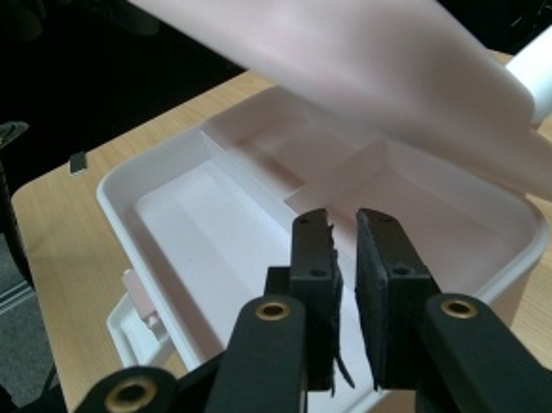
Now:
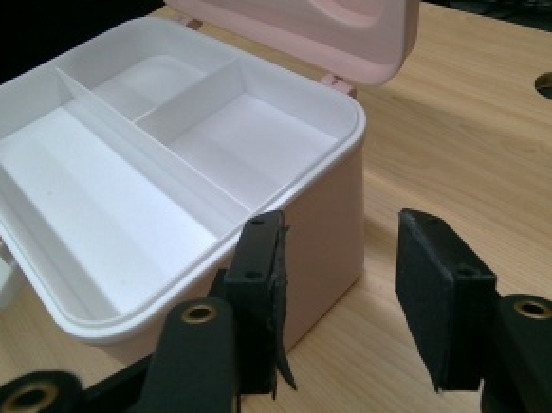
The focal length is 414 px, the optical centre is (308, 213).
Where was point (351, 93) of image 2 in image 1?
[519, 195]
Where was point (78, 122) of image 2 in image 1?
[216, 184]
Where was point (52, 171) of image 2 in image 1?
[192, 235]
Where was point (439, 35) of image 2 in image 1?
out of view
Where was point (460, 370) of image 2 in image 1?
on the gripper
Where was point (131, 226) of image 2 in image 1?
hidden
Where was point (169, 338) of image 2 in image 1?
on the gripper
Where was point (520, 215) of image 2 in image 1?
out of view
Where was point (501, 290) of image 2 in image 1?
out of view
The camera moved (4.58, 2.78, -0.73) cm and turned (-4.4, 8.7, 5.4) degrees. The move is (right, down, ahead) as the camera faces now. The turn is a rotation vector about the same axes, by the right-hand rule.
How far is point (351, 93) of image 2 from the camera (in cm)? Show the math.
In image 1: (519, 195)
Lens distortion: small
Without the rotation = (519, 195) rotated by (4.4, -8.7, -5.4) degrees = (442, 149)
Parallax in x = 442 - 351 = 91 px
Pixels from centre = 442 - 308 = 134 px
Depth = (focal length * move right - pixels from centre * move ahead) / parallax = (414 * 4.58 - 134 * (-0.73)) / 91 = (1896.12 - (-97.82)) / 91 = 1993.94 / 91 = 21.9 cm
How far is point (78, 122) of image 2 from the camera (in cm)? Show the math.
In image 1: (216, 184)
Lens distortion: small
Without the rotation = (216, 184) rotated by (4.4, -8.7, -5.4) degrees = (142, 162)
Parallax in x = 142 - 78 = 64 px
Pixels from centre = 142 - 308 = -166 px
Depth = (focal length * move right - pixels from centre * move ahead) / parallax = (414 * 4.58 - (-166) * (-0.73)) / 64 = (1896.12 - 121.18) / 64 = 1774.94 / 64 = 27.7 cm
